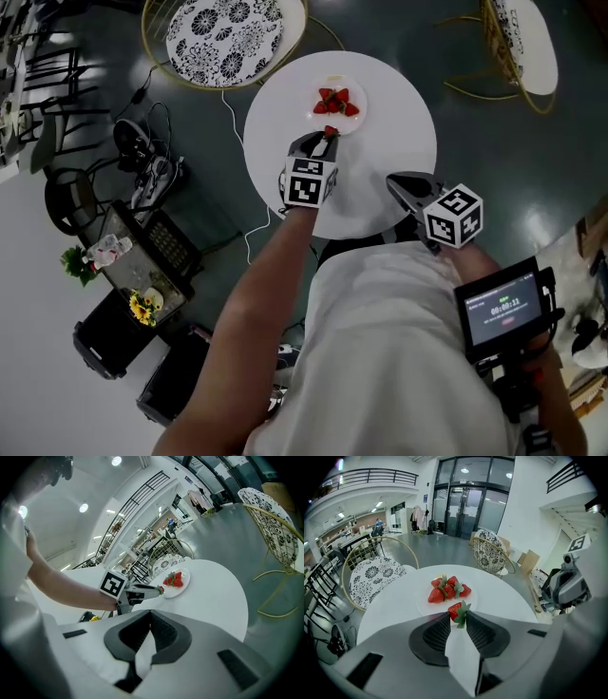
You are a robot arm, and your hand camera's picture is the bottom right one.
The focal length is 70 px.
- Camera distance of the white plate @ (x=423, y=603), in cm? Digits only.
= 14.6
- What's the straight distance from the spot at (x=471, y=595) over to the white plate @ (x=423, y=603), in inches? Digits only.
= 4.6
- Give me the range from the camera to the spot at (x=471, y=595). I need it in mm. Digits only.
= 181
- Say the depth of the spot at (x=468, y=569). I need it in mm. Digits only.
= 282
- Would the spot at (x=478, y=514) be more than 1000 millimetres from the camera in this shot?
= Yes
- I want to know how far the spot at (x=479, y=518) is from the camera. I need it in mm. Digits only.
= 2492
